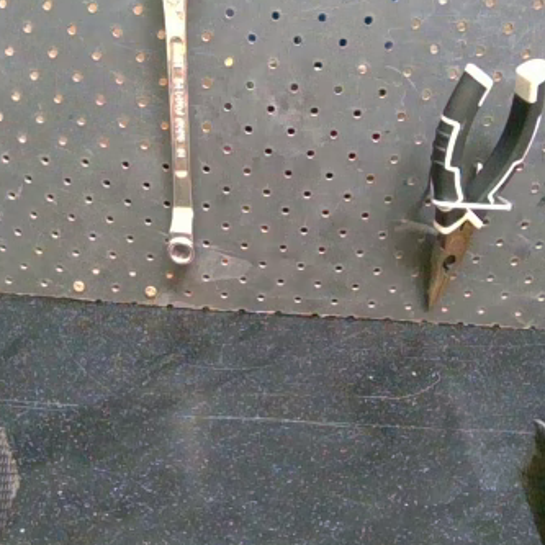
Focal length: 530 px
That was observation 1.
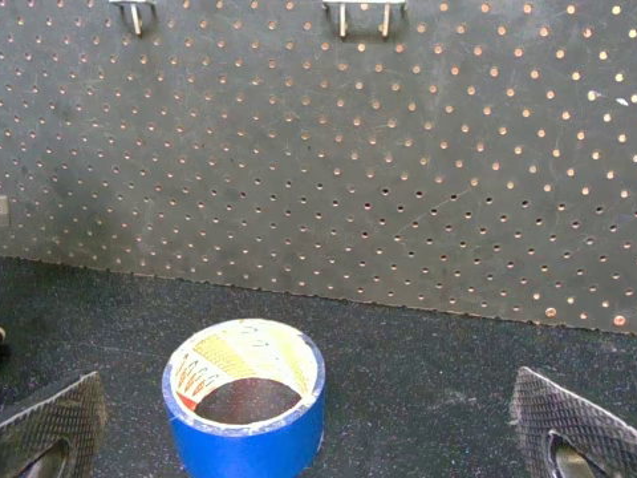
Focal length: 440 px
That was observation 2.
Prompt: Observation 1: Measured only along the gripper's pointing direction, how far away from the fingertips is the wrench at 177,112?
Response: 240 mm.

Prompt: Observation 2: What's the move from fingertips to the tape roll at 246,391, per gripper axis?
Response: Left by 47 mm; down by 158 mm; forward by 141 mm.

